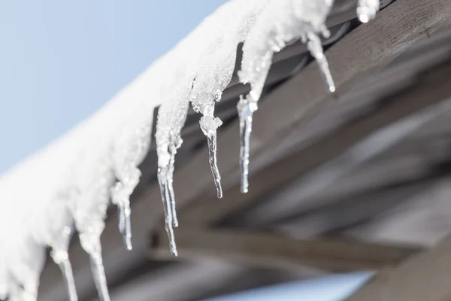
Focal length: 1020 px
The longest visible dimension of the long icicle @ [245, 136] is 0.13 meters.
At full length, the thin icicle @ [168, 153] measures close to 0.25 meters.
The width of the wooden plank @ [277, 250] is 0.09 meters.
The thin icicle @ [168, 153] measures 0.03 meters across.
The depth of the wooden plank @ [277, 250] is 2.82 meters.
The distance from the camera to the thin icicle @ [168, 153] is 1.47 meters.
